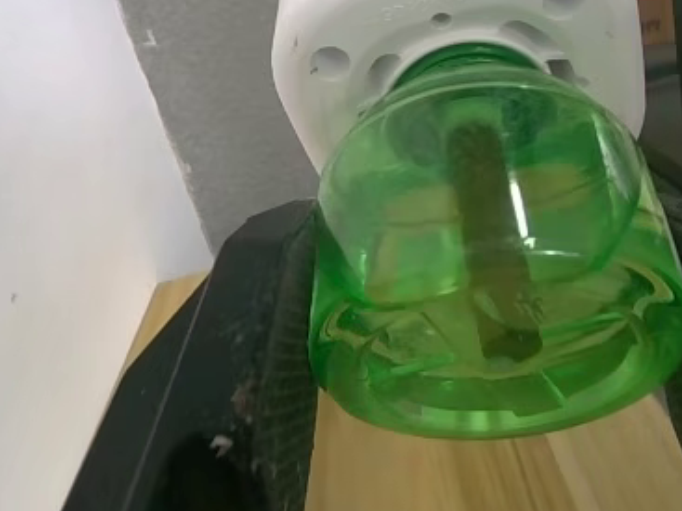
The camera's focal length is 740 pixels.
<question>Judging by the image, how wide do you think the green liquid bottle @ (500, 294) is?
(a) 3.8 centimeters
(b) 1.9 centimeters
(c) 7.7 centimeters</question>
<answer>a</answer>
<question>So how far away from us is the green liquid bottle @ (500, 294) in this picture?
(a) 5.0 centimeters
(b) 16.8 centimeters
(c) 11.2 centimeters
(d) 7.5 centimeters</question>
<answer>d</answer>
